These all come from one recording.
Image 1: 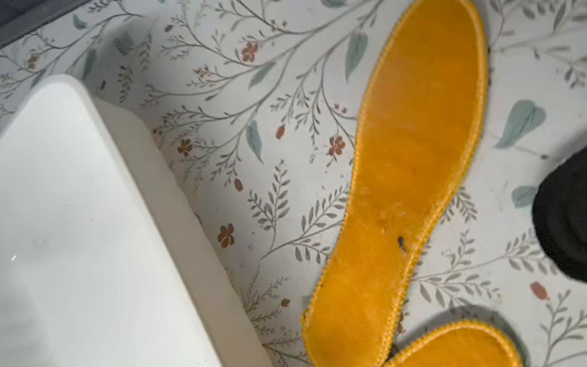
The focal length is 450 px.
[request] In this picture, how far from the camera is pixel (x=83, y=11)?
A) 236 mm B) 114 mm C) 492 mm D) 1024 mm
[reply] C)
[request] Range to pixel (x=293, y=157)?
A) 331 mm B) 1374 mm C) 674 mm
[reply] A)
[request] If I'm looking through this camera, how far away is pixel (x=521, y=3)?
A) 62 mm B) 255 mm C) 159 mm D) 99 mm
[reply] B)
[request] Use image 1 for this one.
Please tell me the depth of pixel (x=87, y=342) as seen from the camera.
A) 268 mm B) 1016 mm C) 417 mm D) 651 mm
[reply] C)
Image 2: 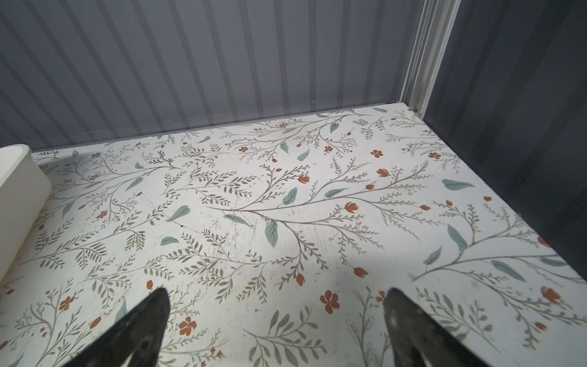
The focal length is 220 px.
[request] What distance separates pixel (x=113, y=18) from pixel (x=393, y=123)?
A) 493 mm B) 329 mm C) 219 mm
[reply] A)
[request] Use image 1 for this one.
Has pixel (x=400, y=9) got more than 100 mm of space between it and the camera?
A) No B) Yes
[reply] B)
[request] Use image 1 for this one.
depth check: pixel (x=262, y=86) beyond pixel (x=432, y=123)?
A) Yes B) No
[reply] A)
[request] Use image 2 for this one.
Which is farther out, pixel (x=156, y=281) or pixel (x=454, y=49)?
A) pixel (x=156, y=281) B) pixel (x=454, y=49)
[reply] B)
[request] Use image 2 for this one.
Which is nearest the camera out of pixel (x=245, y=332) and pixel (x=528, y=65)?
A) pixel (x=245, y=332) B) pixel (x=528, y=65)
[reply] A)
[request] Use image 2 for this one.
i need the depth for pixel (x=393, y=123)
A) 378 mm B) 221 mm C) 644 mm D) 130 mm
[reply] A)
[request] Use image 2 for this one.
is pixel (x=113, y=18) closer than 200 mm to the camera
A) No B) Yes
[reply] A)
